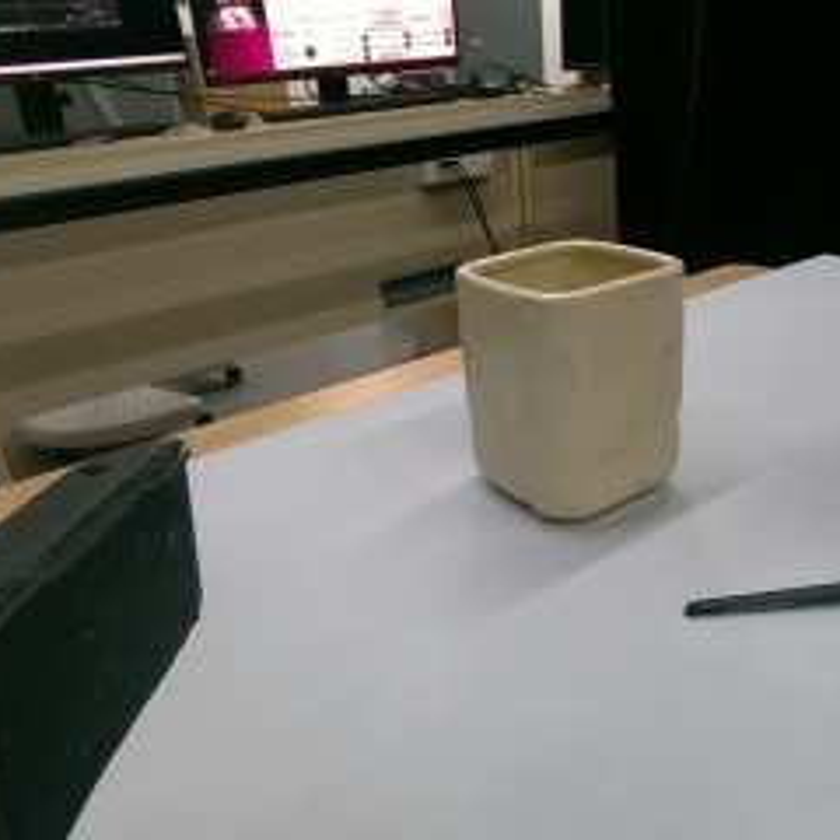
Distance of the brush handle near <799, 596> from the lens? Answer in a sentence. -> The picture puts the brush handle near <799, 596> at a depth of 28.1 centimetres.
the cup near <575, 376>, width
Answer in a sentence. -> Side to side, the width of the cup near <575, 376> is about 9.5 centimetres.
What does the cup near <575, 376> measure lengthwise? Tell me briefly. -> Along its longest axis, the cup near <575, 376> measures 13.6 centimetres.
